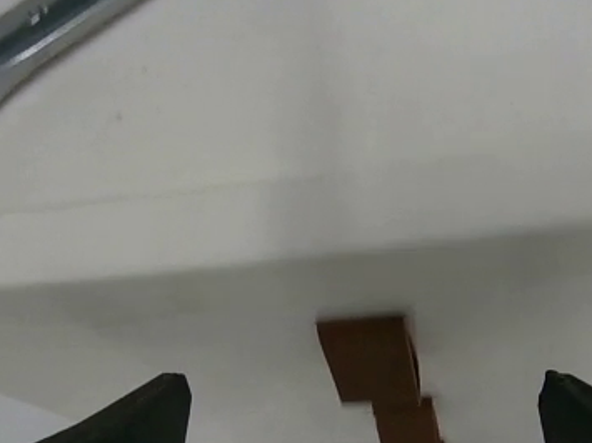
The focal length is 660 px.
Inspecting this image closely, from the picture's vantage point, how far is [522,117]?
12.2cm

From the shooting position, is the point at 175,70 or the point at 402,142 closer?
the point at 402,142

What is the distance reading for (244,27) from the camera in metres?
0.15

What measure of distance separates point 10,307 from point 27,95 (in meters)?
0.05

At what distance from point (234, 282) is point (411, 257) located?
32 millimetres

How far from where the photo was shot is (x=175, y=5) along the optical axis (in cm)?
15.9

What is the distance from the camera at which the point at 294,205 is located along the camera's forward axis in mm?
113

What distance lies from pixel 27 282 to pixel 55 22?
0.06m

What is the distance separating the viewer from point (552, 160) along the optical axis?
0.356 feet

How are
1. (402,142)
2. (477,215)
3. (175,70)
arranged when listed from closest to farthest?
(477,215) < (402,142) < (175,70)

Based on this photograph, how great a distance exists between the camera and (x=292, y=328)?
14.3 cm

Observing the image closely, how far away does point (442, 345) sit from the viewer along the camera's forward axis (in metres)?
0.15

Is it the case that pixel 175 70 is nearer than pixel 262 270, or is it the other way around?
pixel 262 270

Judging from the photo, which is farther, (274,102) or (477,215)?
(274,102)

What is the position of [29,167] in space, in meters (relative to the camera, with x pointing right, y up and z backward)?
(-0.055, 0.011, -0.147)

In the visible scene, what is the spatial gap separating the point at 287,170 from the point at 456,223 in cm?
3.8

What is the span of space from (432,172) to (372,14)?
4.7 centimetres

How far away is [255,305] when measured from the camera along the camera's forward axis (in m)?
0.13

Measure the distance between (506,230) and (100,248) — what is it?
0.07 meters

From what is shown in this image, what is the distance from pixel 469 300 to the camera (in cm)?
13.0

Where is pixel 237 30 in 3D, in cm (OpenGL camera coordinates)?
(-1.2, 4.1, -15.2)

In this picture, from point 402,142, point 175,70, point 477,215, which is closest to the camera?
point 477,215

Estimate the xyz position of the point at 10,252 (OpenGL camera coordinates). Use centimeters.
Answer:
(-5.0, -0.6, -12.2)
